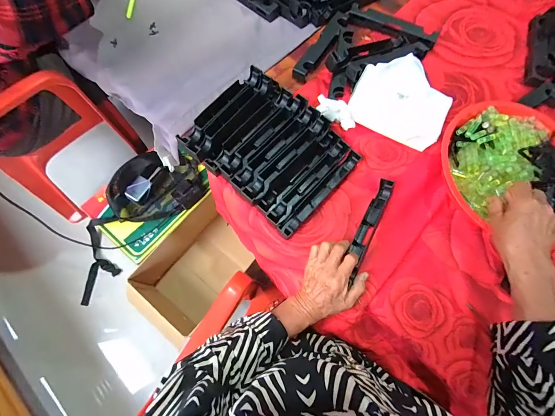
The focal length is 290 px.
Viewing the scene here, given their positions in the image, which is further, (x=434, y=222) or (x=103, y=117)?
(x=103, y=117)

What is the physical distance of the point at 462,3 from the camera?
2.234 feet

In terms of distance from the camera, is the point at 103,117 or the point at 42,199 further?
the point at 42,199

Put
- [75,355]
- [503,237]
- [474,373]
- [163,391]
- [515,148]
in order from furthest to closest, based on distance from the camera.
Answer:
1. [75,355]
2. [515,148]
3. [474,373]
4. [503,237]
5. [163,391]

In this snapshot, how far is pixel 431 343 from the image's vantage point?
445mm

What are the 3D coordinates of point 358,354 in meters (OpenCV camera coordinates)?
(0.130, 0.236, 0.461)

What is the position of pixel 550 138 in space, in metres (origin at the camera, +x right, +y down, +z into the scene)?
(0.463, -0.118, 0.485)

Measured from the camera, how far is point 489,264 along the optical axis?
18.96 inches

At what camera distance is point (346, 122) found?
536mm

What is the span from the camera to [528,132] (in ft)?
1.617

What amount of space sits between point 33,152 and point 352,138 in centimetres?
81.9

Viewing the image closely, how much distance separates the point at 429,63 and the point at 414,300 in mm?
494

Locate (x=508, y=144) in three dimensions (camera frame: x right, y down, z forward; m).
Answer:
(0.396, -0.110, 0.490)

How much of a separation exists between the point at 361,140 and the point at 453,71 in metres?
0.288

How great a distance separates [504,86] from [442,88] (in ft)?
0.475

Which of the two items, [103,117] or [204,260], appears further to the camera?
[204,260]

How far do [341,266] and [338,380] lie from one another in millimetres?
169

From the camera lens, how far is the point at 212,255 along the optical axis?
976 mm

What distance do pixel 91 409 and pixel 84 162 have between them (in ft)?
2.675

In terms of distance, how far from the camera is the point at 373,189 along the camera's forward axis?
50.3 centimetres

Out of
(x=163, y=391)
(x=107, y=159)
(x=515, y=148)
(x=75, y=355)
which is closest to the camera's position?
(x=163, y=391)

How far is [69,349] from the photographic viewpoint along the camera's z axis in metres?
0.898

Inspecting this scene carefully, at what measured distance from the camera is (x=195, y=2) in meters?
0.653
